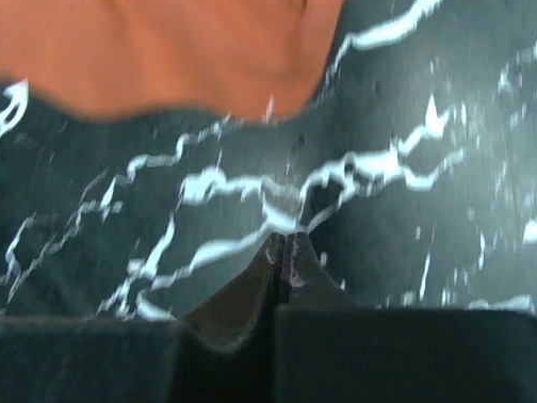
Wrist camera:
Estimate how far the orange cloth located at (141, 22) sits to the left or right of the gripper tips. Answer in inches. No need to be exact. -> Probably 2 in left.
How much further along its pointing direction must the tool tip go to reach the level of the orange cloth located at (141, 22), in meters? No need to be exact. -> Approx. 0.07 m.
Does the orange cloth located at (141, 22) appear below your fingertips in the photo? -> No.
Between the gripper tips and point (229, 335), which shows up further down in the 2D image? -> In the 2D image, point (229, 335) appears further down.
